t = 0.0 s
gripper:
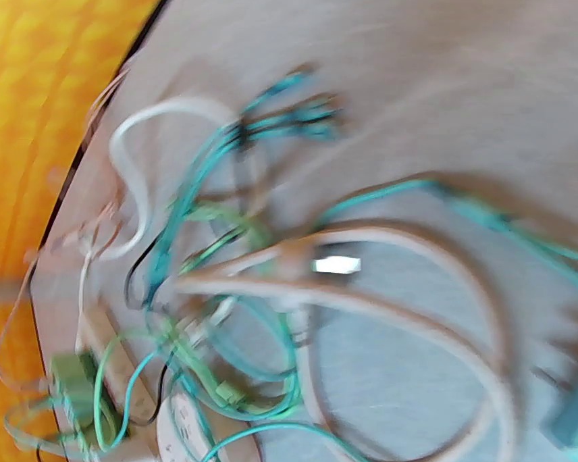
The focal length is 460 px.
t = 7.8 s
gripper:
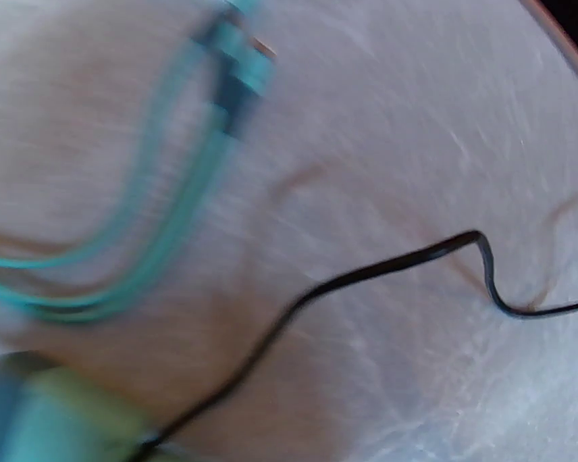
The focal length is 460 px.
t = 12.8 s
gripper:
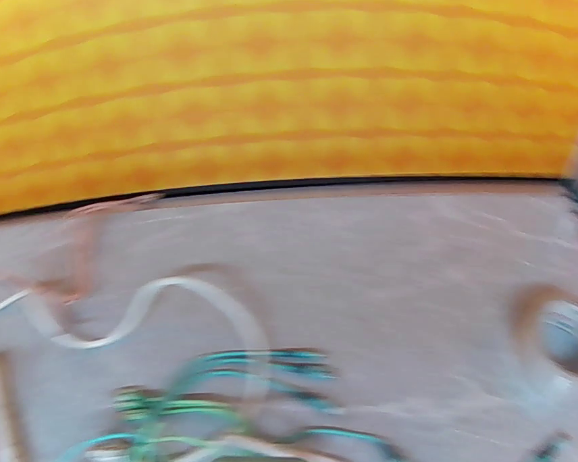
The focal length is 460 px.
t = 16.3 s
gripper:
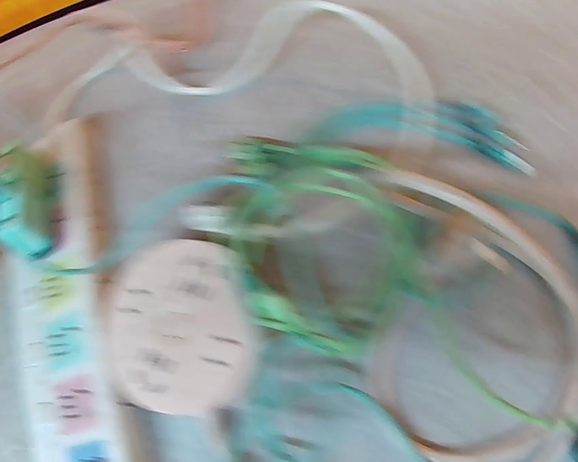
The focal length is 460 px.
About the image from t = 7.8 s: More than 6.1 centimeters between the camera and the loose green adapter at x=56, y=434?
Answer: Yes.
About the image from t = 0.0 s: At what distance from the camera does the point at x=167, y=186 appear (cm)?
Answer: 35.3 centimeters.
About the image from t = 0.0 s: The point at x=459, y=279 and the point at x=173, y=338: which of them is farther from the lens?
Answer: The point at x=173, y=338.
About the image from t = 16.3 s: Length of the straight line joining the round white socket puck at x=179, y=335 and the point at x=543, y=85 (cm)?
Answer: 29.1 centimeters.
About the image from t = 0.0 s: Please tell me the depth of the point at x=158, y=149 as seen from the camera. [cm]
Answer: 36.6 centimeters.
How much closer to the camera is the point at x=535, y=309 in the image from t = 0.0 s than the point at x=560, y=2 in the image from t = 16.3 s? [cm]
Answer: 13.3 centimeters.
